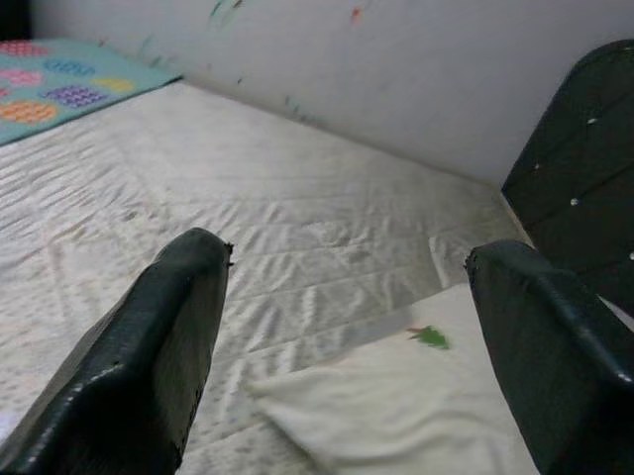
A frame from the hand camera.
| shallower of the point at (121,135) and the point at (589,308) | The point at (589,308) |
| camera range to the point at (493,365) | 3.7 in |
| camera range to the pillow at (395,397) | 16.8 in |
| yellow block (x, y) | Not found |
